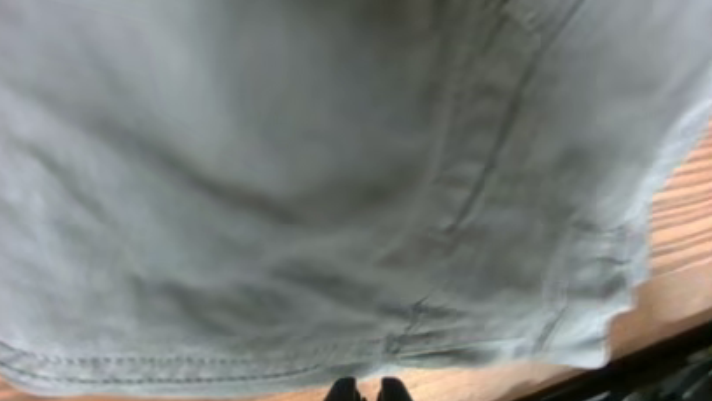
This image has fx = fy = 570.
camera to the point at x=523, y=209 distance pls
8.3in
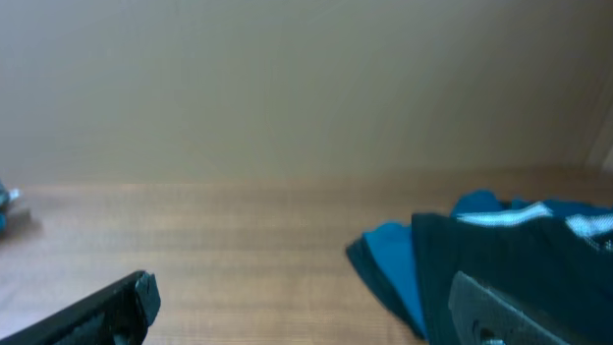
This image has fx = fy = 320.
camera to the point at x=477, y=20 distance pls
19.9in
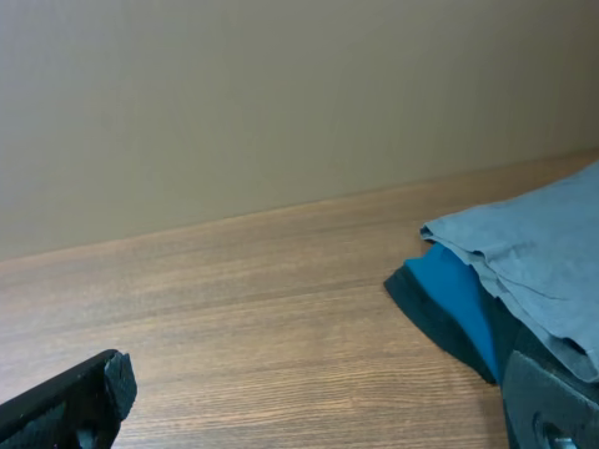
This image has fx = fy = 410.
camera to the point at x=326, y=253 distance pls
19.3in
